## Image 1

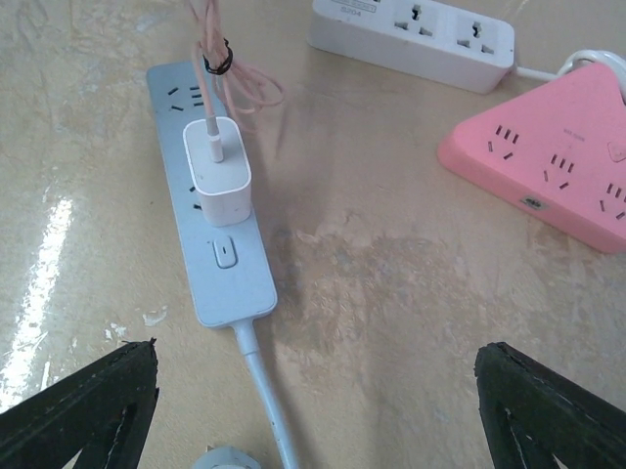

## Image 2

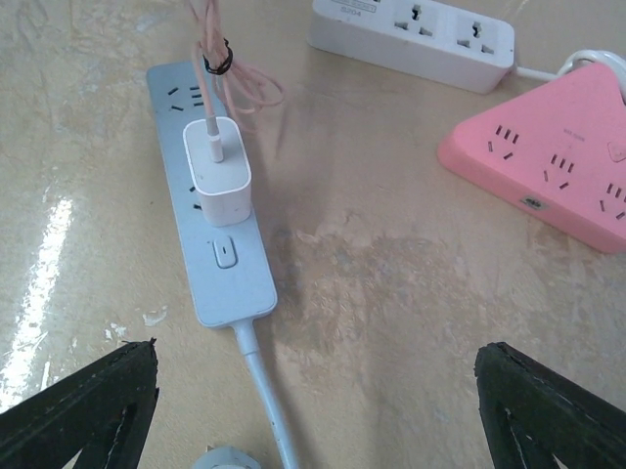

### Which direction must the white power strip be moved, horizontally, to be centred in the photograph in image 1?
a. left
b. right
a.

